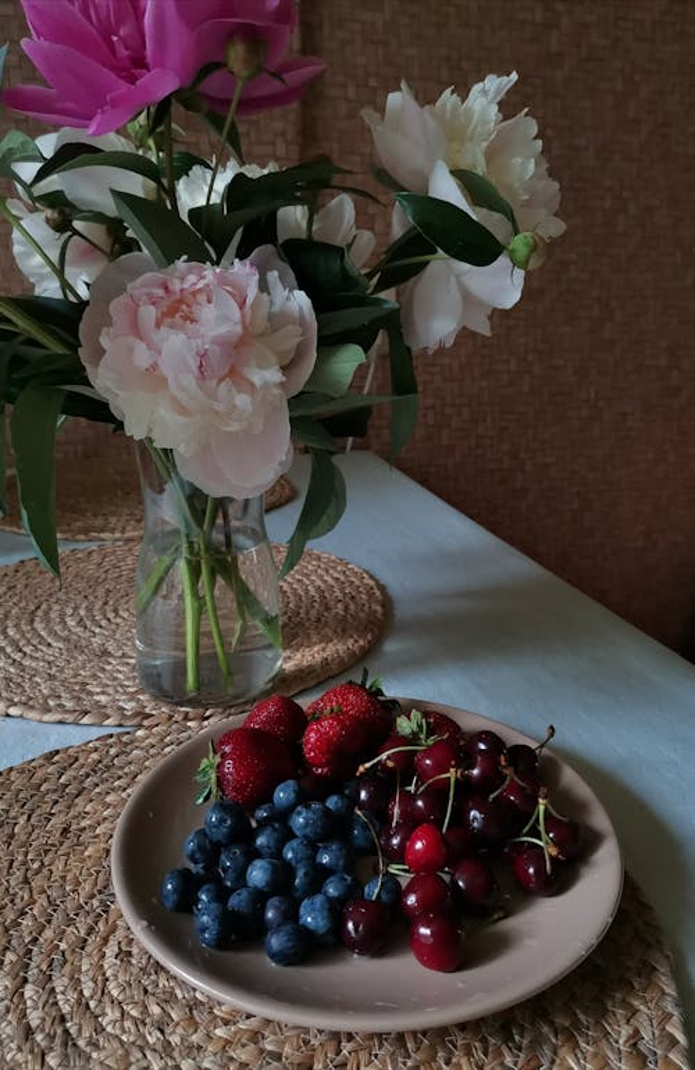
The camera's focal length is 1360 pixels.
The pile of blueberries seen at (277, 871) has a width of 94 mm.
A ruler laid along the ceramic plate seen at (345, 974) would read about 201 mm.
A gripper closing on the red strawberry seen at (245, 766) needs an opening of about 38 mm.
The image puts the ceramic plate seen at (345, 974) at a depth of 555 mm.
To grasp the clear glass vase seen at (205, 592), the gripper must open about 79 mm.
